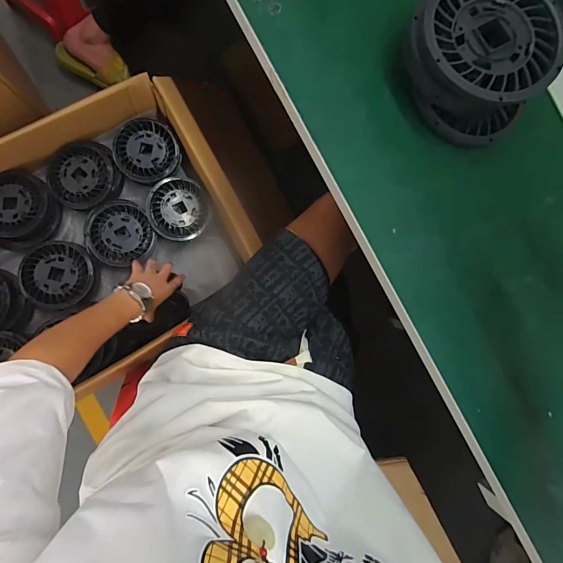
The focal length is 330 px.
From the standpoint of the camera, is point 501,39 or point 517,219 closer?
point 501,39

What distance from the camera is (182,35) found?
961 mm

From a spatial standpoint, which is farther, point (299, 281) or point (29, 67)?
point (29, 67)

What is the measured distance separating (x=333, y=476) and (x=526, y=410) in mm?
229

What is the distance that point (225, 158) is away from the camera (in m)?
1.273

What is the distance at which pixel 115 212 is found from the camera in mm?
661

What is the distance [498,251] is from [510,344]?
104mm

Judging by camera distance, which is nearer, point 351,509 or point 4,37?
point 351,509

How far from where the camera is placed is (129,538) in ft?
0.706

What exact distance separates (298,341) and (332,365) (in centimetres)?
6.5

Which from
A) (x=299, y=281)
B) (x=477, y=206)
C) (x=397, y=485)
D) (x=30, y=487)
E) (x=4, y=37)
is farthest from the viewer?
(x=4, y=37)

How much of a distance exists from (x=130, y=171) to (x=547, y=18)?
0.680 m

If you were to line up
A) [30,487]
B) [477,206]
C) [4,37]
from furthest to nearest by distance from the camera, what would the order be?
[4,37] > [477,206] > [30,487]

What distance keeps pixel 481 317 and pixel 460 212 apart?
0.391ft

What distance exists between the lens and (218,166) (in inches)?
24.61

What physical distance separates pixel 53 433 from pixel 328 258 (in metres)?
0.392

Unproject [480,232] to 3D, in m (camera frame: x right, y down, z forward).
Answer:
(0.220, -0.058, 0.380)

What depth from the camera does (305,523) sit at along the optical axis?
351 mm

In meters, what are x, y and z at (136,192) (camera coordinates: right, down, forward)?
(-0.338, -0.207, 0.724)

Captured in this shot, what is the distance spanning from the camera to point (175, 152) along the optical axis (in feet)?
2.255

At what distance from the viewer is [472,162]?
0.375 meters

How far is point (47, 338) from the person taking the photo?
1.344 feet

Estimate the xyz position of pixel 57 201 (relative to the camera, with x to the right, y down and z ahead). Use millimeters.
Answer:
(-483, -175, 661)
